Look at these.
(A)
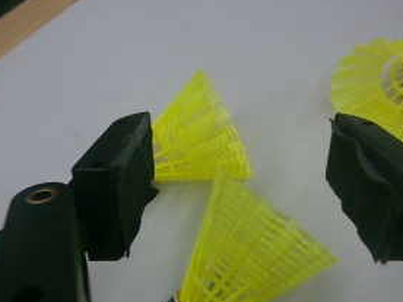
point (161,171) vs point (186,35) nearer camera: point (161,171)
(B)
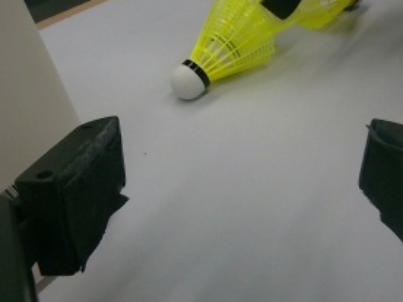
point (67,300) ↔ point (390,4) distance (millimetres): 393
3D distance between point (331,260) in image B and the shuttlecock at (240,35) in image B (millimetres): 177
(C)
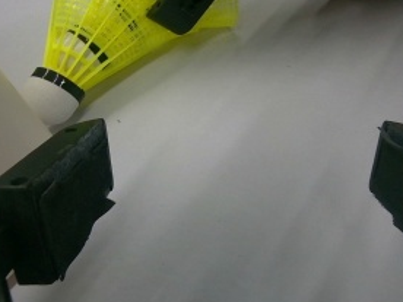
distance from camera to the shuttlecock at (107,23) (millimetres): 172
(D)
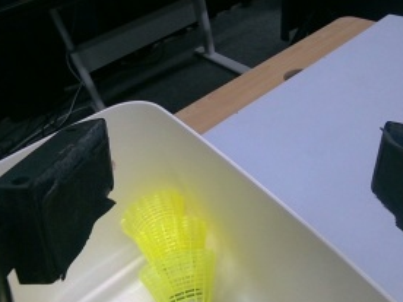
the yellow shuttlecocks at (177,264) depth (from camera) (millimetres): 260
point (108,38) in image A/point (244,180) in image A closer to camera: point (244,180) in image A
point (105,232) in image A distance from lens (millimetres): 75
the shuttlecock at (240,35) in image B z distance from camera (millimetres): 245
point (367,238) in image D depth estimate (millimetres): 286
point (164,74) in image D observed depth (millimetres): 1978
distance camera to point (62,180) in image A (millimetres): 211
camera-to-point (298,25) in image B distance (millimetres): 320
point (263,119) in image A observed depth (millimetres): 212
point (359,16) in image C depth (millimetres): 195
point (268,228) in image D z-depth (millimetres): 188
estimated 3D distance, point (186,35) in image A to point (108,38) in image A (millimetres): 71
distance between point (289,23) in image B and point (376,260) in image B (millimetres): 204
